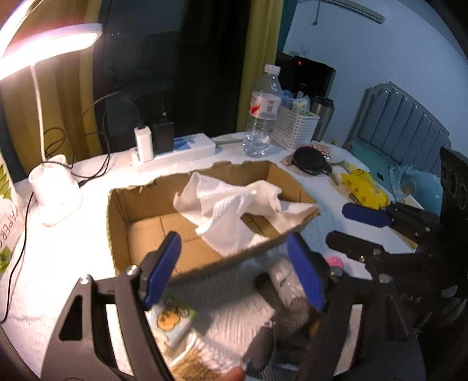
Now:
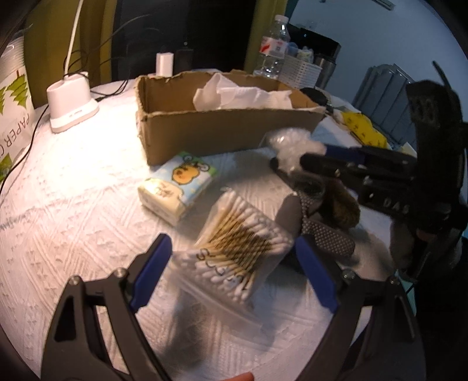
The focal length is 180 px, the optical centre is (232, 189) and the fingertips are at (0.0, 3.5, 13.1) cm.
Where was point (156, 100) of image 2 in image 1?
[134, 206]
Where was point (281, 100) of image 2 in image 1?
[270, 199]
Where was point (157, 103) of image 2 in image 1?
[135, 209]
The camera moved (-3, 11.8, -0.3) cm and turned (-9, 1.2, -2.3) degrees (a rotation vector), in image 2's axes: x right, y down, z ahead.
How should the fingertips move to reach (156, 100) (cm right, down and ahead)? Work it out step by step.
In image 1: (134, 206)
Lens distortion: too large to triangulate
Depth by eye ≈ 22.7 cm
Right of the camera ≈ -11.3 cm
Down from the camera ≈ -13.3 cm
Offset = (right, down, depth) - fingertips = (-11.3, -13.3, 22.7) - (0.0, 3.5, 13.1) = (-11.3, -16.8, 9.6) cm
Between the fingers? no
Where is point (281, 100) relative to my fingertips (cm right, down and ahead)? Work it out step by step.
In image 1: (270, 199)
Lens distortion: too large to triangulate
Depth by eye ≈ 25.7 cm
Right of the camera ≈ 8.0 cm
Down from the camera ≈ -14.3 cm
Offset = (right, down, depth) - fingertips = (8.0, -14.3, 25.7) - (0.0, 3.5, 13.1) = (8.0, -17.8, 12.6) cm
Between the fingers? no
